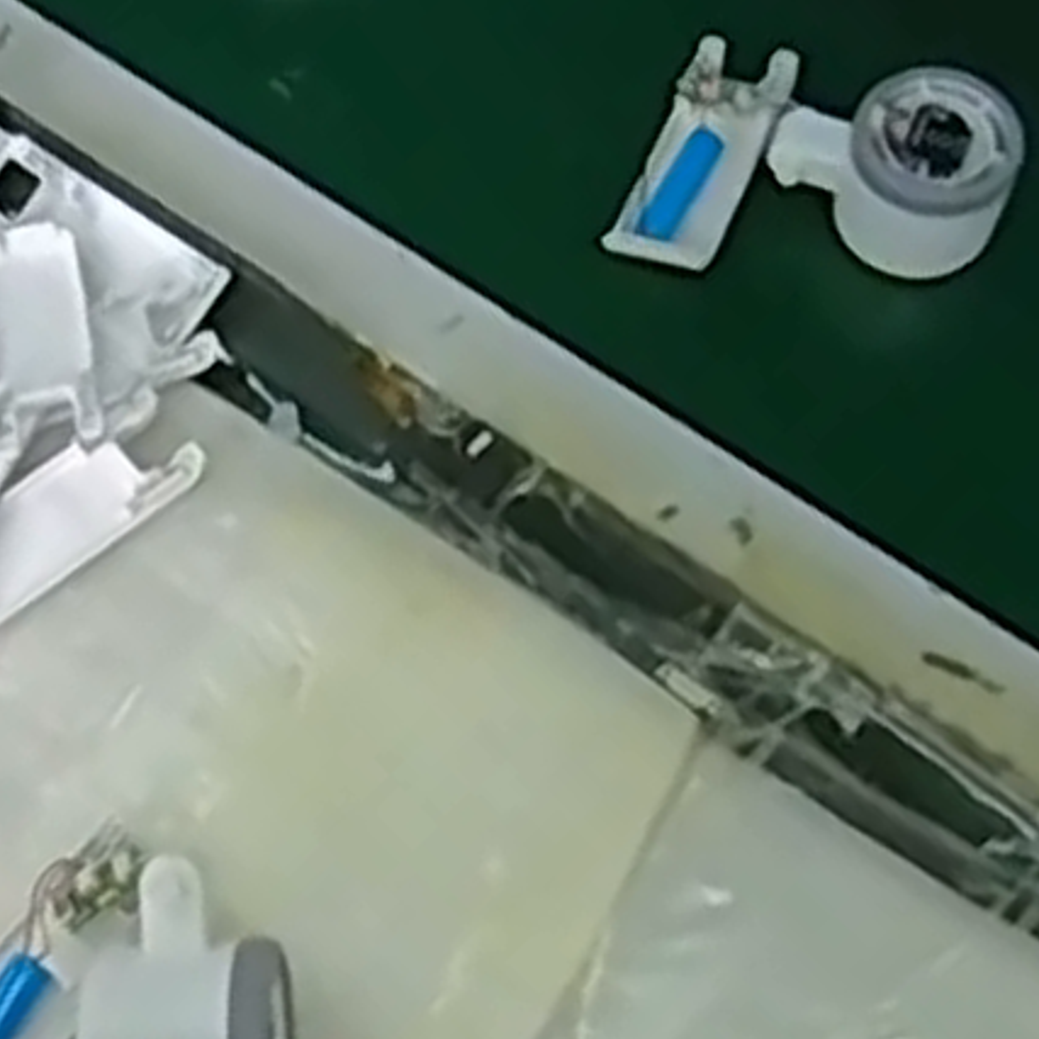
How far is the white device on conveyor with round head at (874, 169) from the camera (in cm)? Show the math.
Edges: (652, 147), (1011, 195)
Real span ~ 13.1 cm
Span in the image = sqrt((1011 - 652)**2 + (195 - 147)**2) = 362 px
Focal length ~ 1790 px
Depth = focal length * real span / span in the image = 1790 * 13.1 / 362 = 64.8 cm
